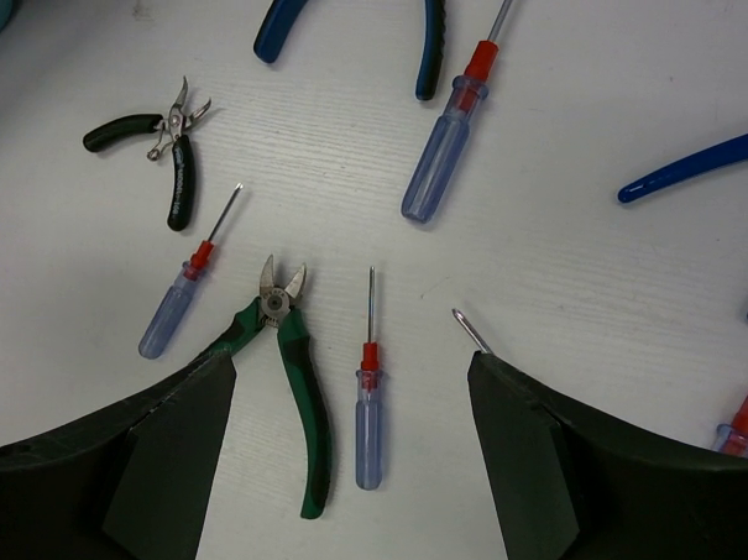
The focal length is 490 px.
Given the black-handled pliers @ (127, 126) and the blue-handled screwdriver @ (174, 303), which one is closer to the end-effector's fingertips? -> blue-handled screwdriver
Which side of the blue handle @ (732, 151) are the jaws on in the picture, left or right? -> left
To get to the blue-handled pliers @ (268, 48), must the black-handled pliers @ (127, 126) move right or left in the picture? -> right
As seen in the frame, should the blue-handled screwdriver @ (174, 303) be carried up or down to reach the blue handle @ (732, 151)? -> up
